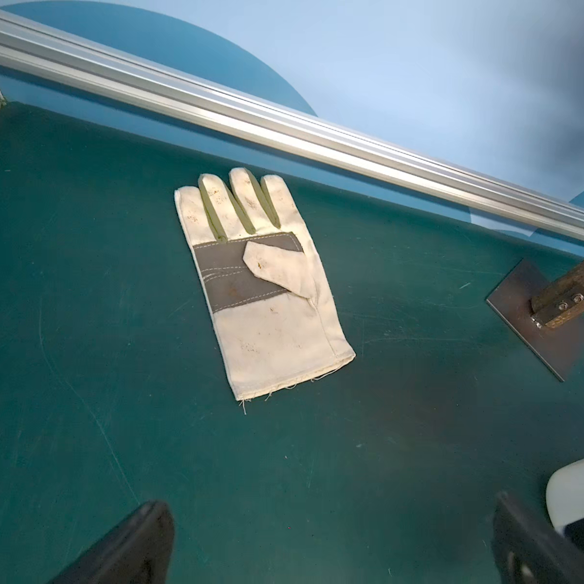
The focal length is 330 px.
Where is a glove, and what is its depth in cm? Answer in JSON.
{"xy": [261, 270], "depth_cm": 34.2}
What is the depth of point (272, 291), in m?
0.34
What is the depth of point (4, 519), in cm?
21.1
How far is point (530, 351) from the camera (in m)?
0.42
